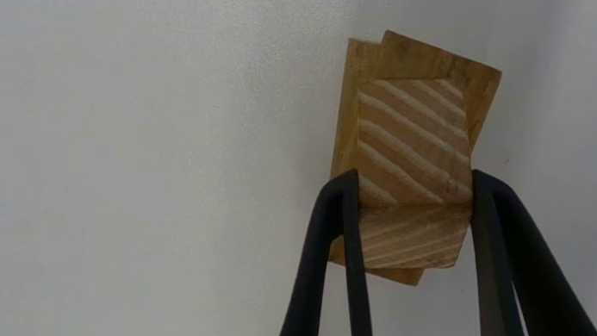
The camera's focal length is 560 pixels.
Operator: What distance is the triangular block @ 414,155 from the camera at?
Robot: Approximately 124mm.
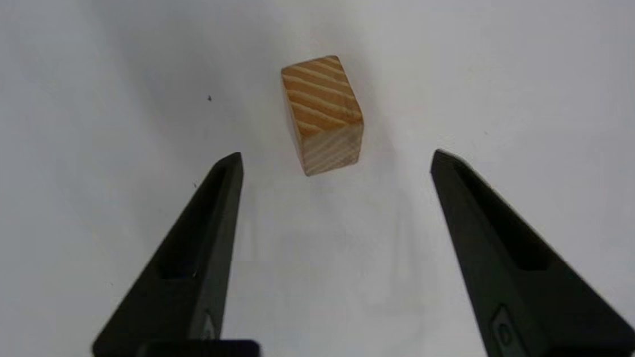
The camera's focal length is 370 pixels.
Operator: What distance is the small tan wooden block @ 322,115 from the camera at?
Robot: Approximately 134mm.
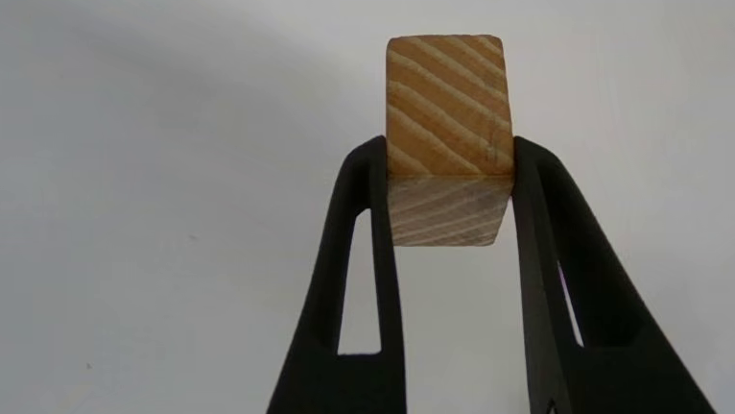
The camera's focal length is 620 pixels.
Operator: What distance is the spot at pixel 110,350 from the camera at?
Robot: Approximately 313mm.
